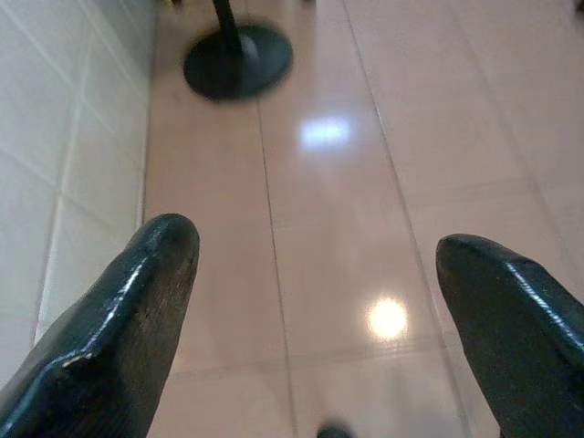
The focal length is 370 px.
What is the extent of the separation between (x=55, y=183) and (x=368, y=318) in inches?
22.68

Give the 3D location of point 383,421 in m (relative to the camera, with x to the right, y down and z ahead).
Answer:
(0.156, 0.357, 0.652)

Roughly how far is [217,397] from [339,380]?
22.7 centimetres

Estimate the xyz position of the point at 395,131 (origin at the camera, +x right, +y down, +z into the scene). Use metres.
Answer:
(0.240, -0.205, 0.889)

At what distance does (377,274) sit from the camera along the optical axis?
2.504ft

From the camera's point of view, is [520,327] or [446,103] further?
[446,103]

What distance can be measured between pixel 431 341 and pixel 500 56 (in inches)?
29.59

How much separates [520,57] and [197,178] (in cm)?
86.9

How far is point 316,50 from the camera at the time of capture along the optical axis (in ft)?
3.342

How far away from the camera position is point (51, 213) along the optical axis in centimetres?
51.3

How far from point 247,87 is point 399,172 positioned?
43.0 centimetres

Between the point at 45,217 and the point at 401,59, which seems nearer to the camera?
the point at 45,217

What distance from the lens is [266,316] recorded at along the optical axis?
741 mm

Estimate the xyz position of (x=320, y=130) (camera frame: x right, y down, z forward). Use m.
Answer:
(0.063, -0.213, 0.906)

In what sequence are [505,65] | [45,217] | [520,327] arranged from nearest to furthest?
[520,327] < [45,217] < [505,65]

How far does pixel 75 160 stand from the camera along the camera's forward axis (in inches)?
23.13

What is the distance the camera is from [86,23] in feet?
2.246

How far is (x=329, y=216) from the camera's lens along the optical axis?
82.4 centimetres

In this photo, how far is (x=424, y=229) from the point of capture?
2.618ft

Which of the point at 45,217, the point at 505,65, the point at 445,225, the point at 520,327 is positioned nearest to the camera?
the point at 520,327

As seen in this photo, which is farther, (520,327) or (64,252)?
(64,252)

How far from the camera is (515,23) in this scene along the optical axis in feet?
3.291
